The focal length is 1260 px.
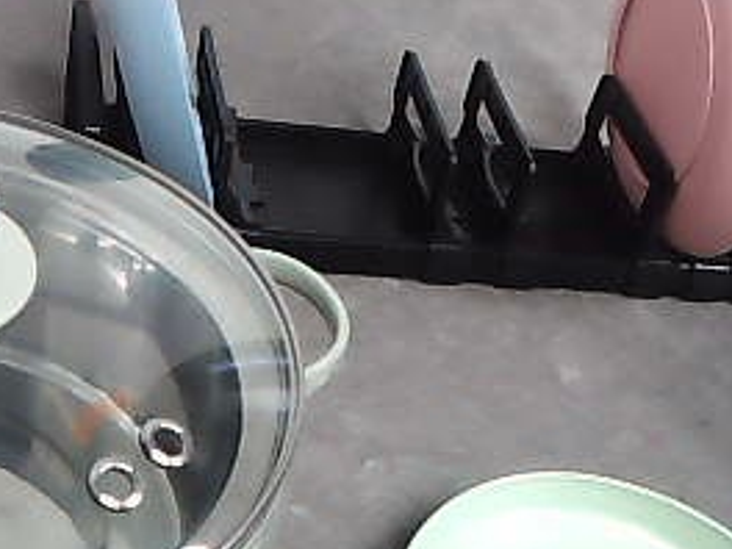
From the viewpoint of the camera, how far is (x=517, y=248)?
0.708 meters

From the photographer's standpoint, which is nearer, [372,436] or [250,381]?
[250,381]

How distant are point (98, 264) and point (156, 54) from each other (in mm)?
118

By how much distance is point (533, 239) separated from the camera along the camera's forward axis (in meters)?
0.752

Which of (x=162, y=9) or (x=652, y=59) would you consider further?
(x=652, y=59)

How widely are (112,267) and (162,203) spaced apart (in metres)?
0.032

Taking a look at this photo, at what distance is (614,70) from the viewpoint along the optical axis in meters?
0.775

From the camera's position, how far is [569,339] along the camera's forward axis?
69.6cm

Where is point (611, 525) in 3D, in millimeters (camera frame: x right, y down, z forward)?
(114, 116, 579)

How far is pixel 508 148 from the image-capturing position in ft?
2.378

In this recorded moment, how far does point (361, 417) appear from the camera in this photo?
610 millimetres

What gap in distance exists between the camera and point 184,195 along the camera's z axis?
0.468m

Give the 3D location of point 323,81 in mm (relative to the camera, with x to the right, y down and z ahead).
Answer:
(-29, -126, 849)

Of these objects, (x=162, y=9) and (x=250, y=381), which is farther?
(x=162, y=9)

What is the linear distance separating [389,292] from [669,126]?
176 millimetres

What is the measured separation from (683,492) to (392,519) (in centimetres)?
15.9

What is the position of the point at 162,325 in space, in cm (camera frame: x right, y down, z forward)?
(-7.7, 1.9, 47.1)

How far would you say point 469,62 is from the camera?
3.019ft

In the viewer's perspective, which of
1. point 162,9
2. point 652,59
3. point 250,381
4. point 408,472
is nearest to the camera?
point 250,381

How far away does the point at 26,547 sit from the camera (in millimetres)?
456

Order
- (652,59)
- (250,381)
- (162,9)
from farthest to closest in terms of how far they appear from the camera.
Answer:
(652,59)
(162,9)
(250,381)

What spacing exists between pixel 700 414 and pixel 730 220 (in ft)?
0.343

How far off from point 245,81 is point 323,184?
0.119 m
